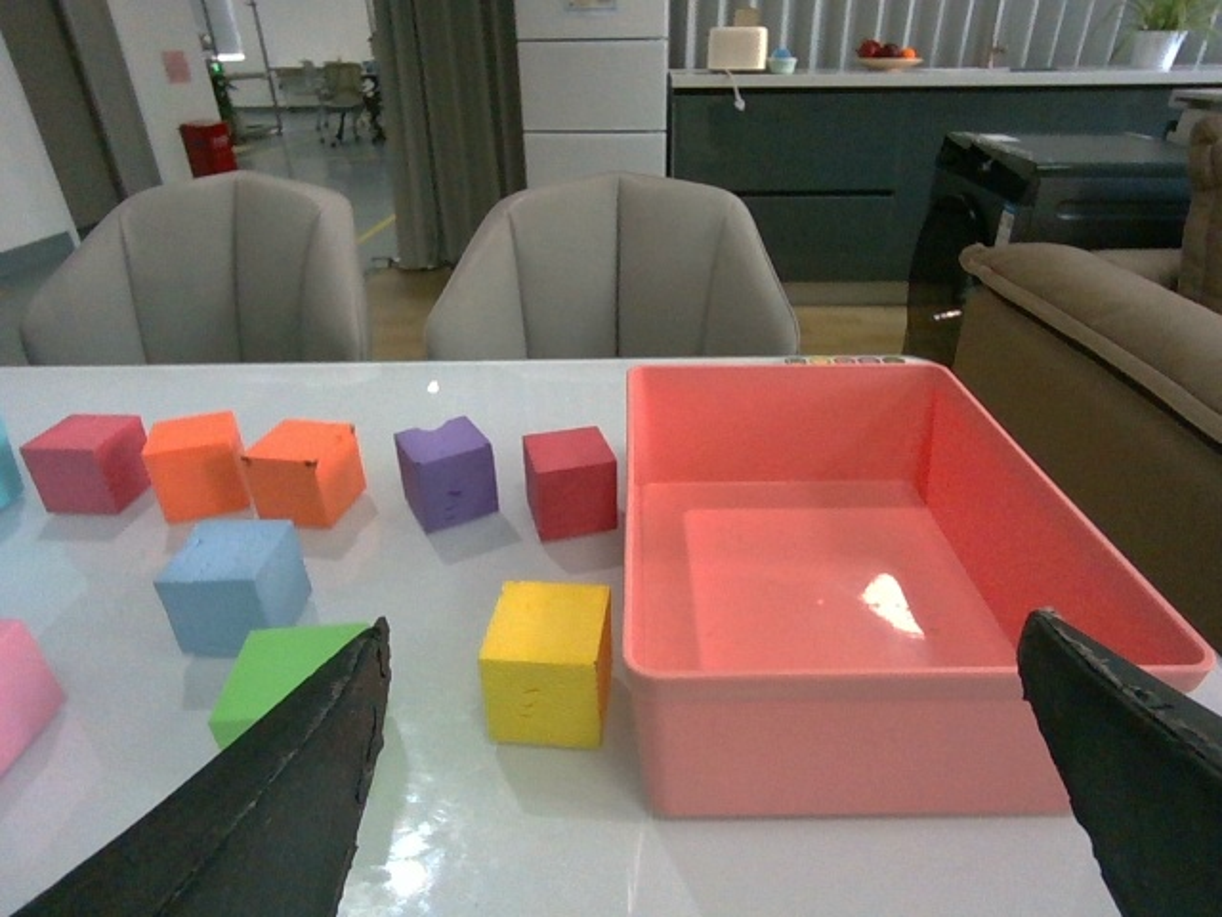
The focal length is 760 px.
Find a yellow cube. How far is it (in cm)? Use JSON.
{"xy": [545, 658], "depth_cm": 37.5}
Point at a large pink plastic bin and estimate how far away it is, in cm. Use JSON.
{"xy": [846, 543], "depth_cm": 56.1}
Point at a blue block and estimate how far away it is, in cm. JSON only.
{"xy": [235, 581], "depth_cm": 43.5}
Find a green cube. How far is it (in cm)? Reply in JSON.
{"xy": [277, 658], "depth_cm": 37.7}
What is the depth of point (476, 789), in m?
0.388
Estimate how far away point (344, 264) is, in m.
1.003
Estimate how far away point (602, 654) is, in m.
0.393
